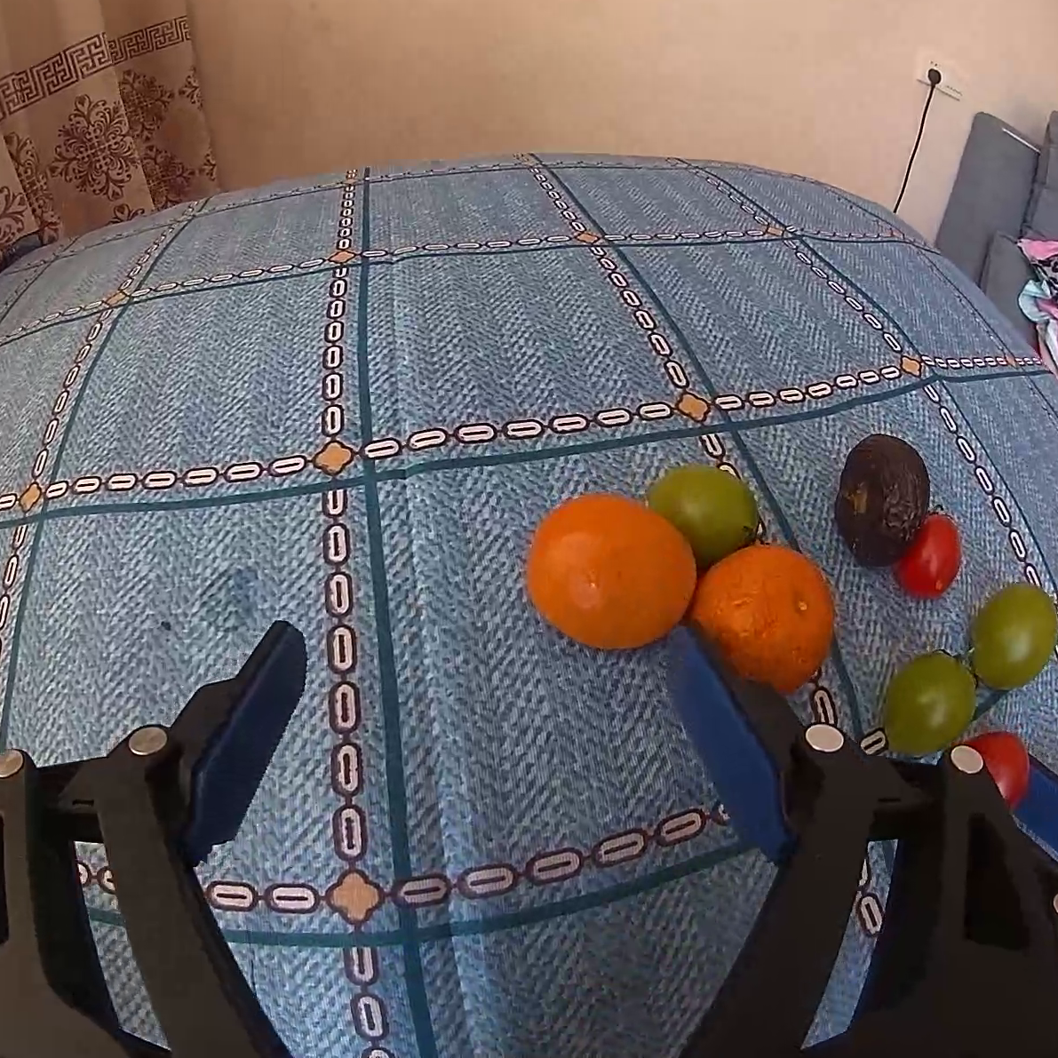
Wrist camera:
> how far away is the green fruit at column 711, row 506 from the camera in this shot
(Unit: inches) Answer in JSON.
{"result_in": 5.4}
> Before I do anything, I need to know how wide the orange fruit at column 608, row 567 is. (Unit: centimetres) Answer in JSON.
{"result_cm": 4.1}
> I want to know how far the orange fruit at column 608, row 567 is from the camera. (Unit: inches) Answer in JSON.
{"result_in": 4.8}
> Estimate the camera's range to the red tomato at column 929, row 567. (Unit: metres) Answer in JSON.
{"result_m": 0.126}
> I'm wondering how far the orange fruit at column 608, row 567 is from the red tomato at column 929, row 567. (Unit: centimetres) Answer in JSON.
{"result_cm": 11.1}
